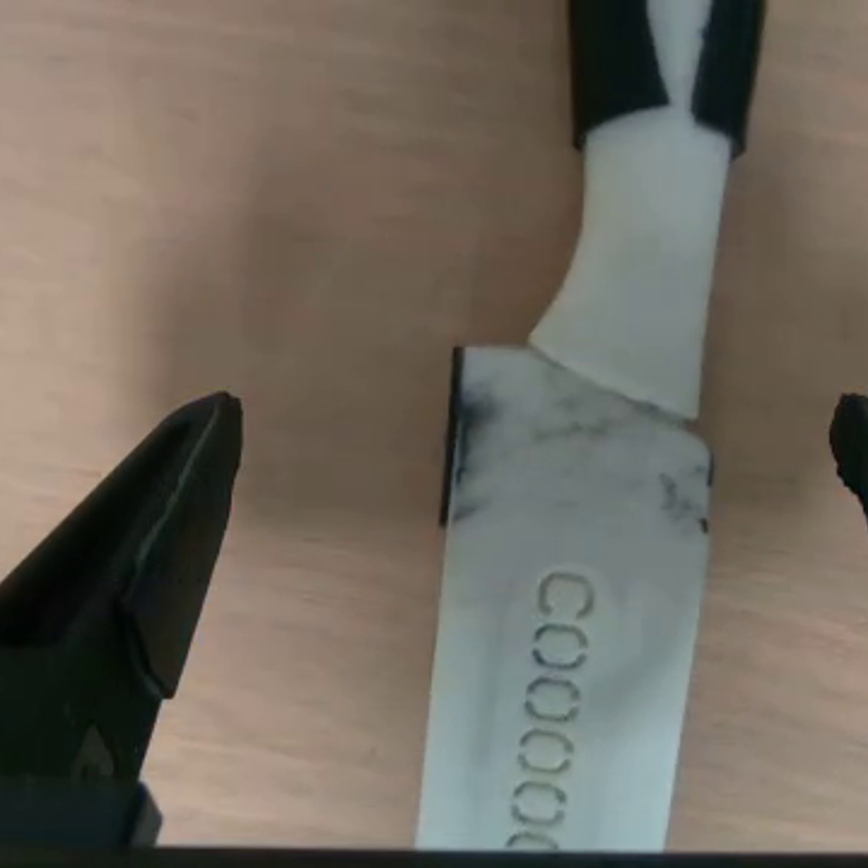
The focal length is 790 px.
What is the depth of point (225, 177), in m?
0.149
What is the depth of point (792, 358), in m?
0.152
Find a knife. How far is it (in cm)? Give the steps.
Position in the image: (579, 466)
Edges: (452, 409), (692, 434)
Apparent size = sqrt((692 - 452)^2 + (434 - 409)^2) = 241 px
True size: about 4.3 cm
Distance from the camera = focal length * true size / apparent size = 790 * 4.3 / 241 = 14.1 cm
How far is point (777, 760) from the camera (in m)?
0.155
